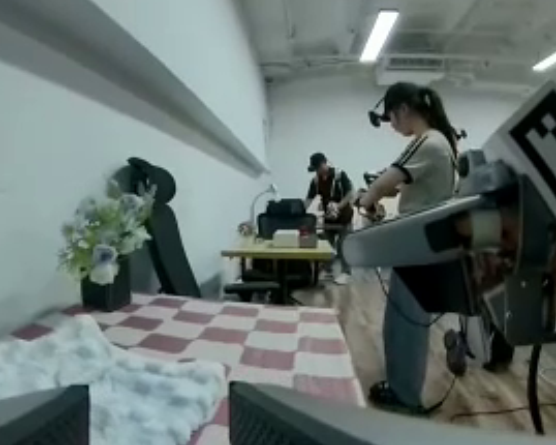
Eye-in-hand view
Query: Where in the image do you see the towel, and how far from the camera (in feet)? (Use 'N/A' if it's out of view.)
Result: (3,369), 0.9 ft
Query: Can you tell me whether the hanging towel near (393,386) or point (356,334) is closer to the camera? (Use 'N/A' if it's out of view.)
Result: N/A
